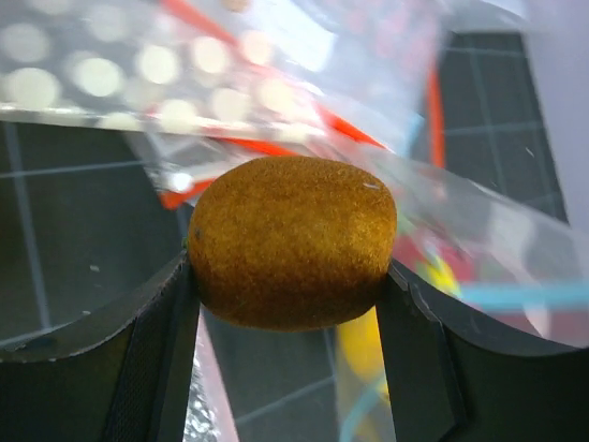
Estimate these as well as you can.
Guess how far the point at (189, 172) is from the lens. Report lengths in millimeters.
Approximately 333mm.
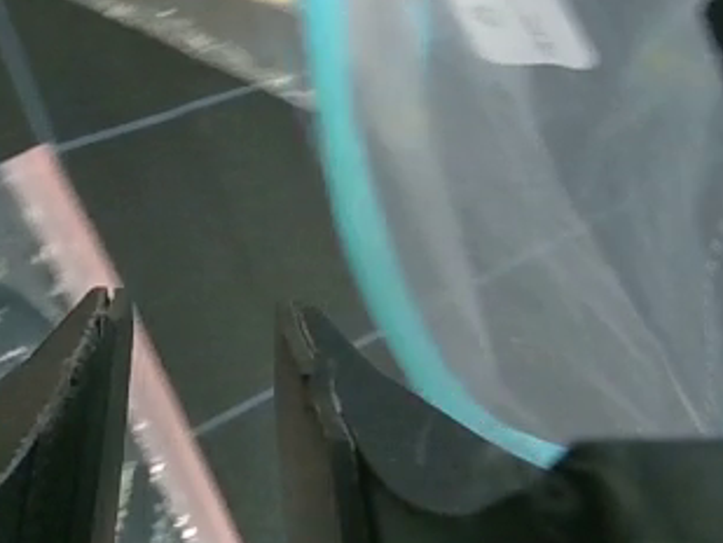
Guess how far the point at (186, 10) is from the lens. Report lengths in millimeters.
Approximately 340mm.
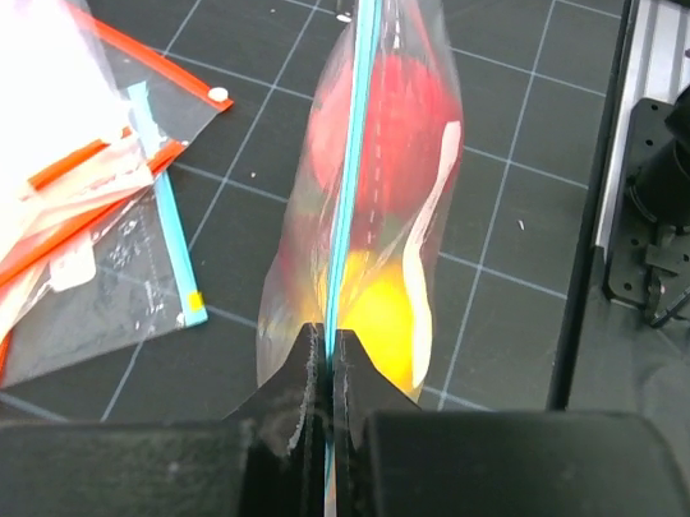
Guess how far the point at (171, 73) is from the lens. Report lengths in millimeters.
Approximately 446mm.
